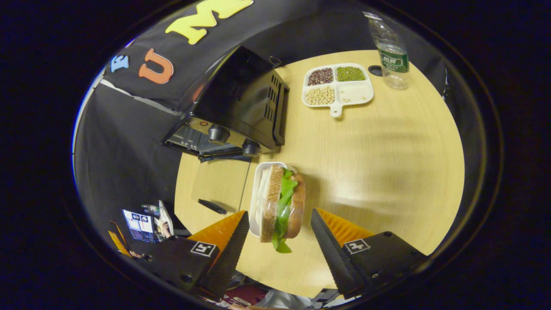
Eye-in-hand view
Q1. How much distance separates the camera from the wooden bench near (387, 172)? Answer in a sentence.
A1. Seen from the camera, the wooden bench near (387, 172) lies at a depth of 16.8cm.

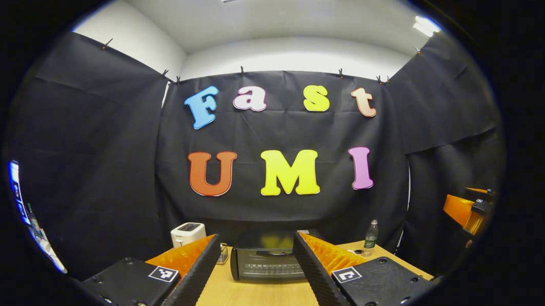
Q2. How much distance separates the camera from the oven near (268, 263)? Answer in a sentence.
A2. Seen from the camera, the oven near (268, 263) lies at a depth of 39.9cm.

